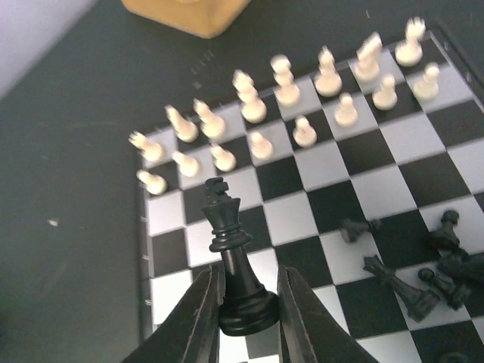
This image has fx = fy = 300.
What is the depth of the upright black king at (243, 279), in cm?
8.5
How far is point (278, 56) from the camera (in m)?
0.283
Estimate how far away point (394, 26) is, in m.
0.257
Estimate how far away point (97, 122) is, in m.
0.329
